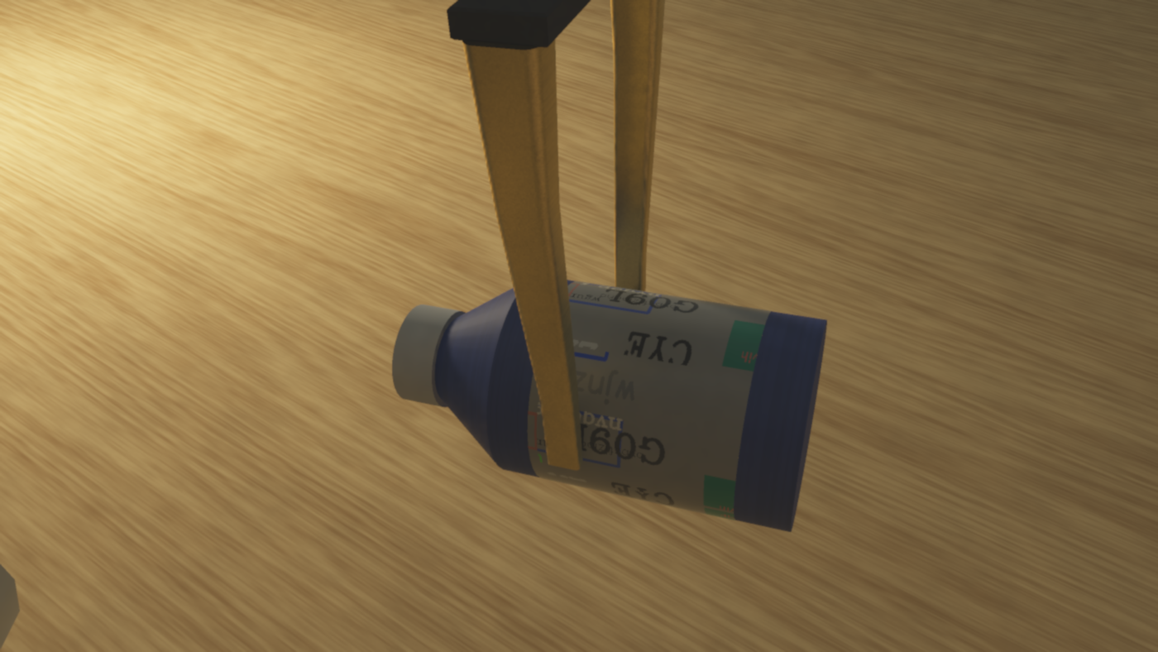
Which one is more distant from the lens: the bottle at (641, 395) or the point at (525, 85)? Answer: The bottle at (641, 395).
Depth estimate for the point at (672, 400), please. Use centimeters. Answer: 23.9 cm.
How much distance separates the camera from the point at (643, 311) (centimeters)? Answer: 25.4 cm.
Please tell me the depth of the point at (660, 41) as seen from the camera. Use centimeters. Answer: 25.1 cm.
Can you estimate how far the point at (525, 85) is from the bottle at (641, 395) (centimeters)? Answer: 9.9 cm.
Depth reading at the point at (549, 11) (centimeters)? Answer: 16.1 cm.
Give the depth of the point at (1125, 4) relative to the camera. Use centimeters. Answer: 164.5 cm.
